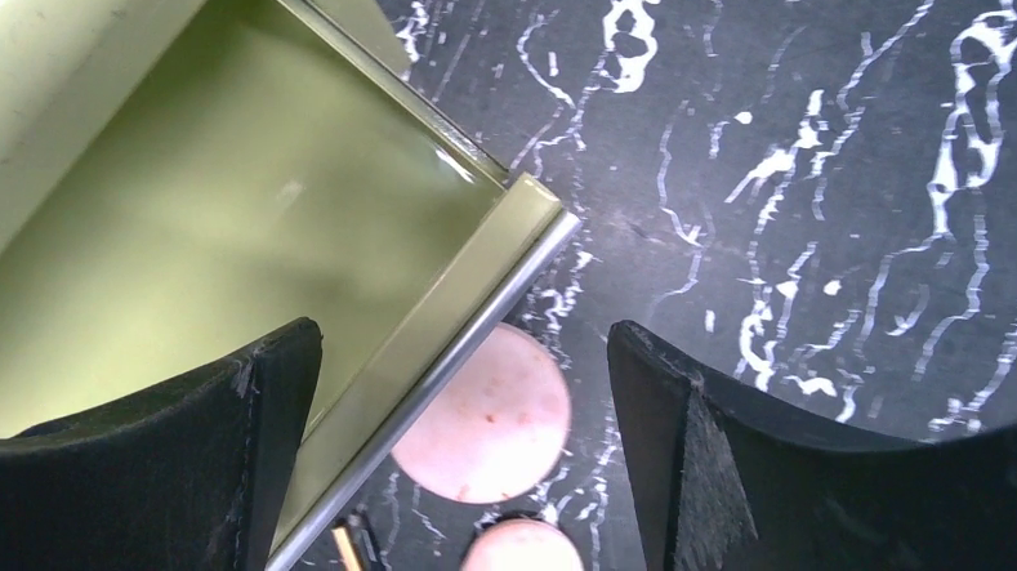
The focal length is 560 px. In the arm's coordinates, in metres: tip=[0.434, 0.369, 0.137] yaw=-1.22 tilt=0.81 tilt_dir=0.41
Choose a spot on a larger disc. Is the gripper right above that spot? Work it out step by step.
Larger disc: at (490, 420)
Spot straight below the gripper: (461, 333)
Offset right in the picture ≈ 0.003 m
Offset up in the picture ≈ -0.061 m
Picture right, in the arm's axes = (cos(yaw), sin(yaw)) = (cos(-1.22), sin(-1.22)) = (0.344, -0.939)
Picture up, in the arm's axes = (-sin(yaw), cos(yaw)) = (0.939, 0.344)
Move = offset right × picture right + offset up × picture up = 0.003 × (0.344, -0.939) + (-0.061) × (0.939, 0.344) = (-0.056, -0.024) m
Goal = tip + move = (0.434, 0.369) + (-0.056, -0.024) = (0.378, 0.345) m
Distance to move = √((-0.056)² + (-0.024)²) = 0.061 m
Lined up (within 0.02 m)? 0.061 ≥ 0.02, so no
